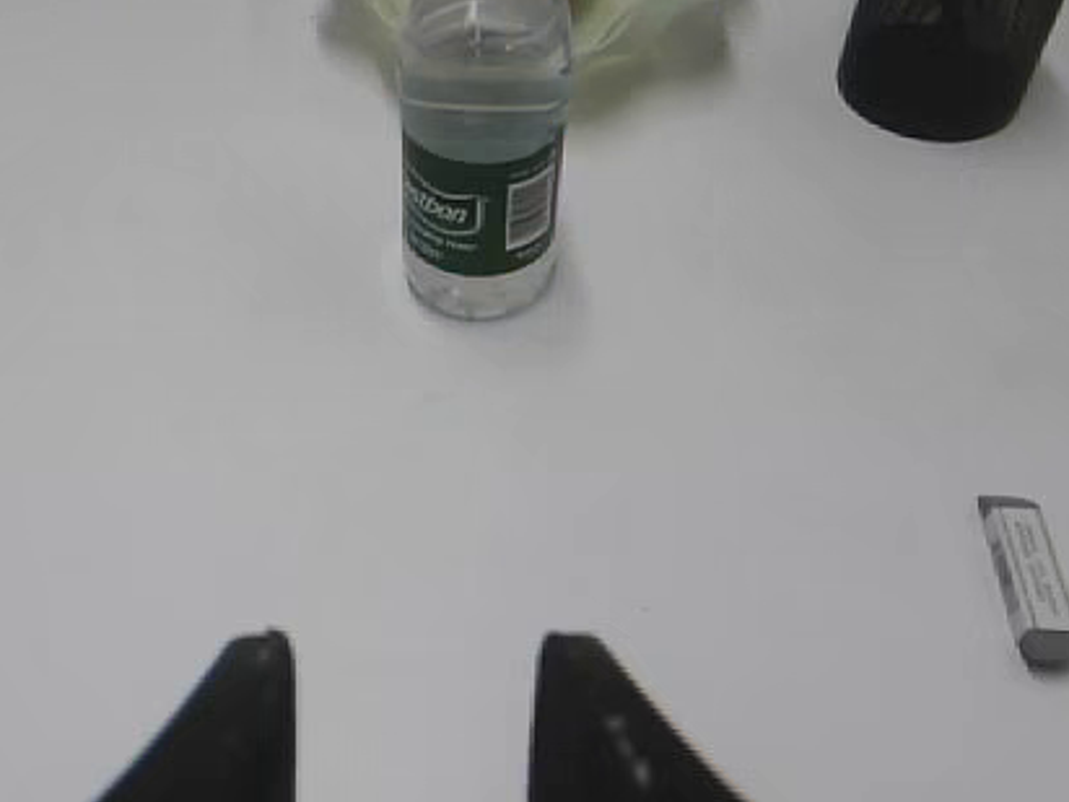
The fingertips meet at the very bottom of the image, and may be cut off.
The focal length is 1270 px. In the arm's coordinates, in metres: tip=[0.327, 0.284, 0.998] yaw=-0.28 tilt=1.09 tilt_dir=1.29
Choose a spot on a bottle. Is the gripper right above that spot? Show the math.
Bottle: pixel (489, 27)
Where the gripper would land: below the picture
Error right in the picture ≈ 0.028 m
Error up in the picture ≈ 0.299 m
Picture right, in the arm's axes = (cos(yaw), sin(yaw)) = (cos(-0.28), sin(-0.28)) = (0.961, -0.276)
Picture up, in the arm's axes = (-sin(yaw), cos(yaw)) = (0.276, 0.961)
Move = error right × picture right + error up × picture up = 0.028 × (0.961, -0.276) + 0.299 × (0.276, 0.961) = (0.109, 0.280) m
New position = tip + move = (0.327, 0.284) + (0.109, 0.280) = (0.436, 0.564) m
Length of the move = √(0.109² + 0.280²) = 0.300 m
Lined up (within 0.02 m)? 0.300 ≥ 0.02, so no
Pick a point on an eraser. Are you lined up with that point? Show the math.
Eraser: pixel (1018, 535)
Where the gripper would land: below the picture
Error right in the picture ≈ 0.196 m
Error up in the picture ≈ 0.182 m
Picture right, in the arm's axes = (cos(yaw), sin(yaw)) = (cos(-0.28), sin(-0.28)) = (0.961, -0.276)
Picture up, in the arm's axes = (-sin(yaw), cos(yaw)) = (0.276, 0.961)
Move = error right × picture right + error up × picture up = 0.196 × (0.961, -0.276) + 0.182 × (0.276, 0.961) = (0.239, 0.121) m
New position = tip + move = (0.327, 0.284) + (0.239, 0.121) = (0.566, 0.405) m
Length of the move = √(0.239² + 0.121²) = 0.268 m
Lined up (within 0.02 m)? 0.268 ≥ 0.02, so no
